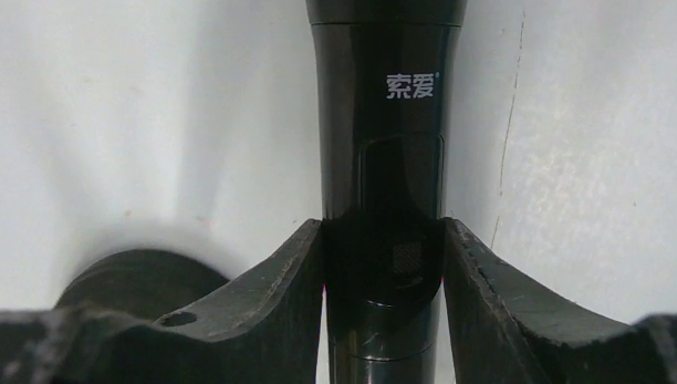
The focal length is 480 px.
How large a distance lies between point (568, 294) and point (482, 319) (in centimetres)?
12.5

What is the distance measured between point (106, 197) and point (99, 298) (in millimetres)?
44

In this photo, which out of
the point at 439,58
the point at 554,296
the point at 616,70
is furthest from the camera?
the point at 616,70

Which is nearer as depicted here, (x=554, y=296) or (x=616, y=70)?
(x=554, y=296)

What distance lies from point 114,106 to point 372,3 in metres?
0.141

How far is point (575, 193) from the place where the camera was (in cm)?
17.1

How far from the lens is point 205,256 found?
0.218 m

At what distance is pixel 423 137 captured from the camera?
12.0 cm

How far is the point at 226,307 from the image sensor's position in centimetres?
8.2

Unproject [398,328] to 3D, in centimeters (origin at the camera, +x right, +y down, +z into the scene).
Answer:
(1.8, 3.9, 13.7)

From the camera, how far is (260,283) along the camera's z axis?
0.094m

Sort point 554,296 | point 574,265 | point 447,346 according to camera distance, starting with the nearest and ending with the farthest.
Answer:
point 554,296 → point 574,265 → point 447,346

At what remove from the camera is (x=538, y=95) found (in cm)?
16.4

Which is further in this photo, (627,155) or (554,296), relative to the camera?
(627,155)

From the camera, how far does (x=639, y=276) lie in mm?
174

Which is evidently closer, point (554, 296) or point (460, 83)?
point (554, 296)

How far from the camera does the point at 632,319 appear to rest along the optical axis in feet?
0.591

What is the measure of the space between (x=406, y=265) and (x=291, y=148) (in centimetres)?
8.2

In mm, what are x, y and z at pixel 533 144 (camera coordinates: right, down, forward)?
(73, -18, 170)

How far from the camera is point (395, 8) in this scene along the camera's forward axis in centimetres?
10.7

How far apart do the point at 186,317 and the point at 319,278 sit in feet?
0.145

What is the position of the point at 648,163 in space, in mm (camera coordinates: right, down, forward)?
(113, -10, 162)

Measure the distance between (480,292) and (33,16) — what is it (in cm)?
21.0
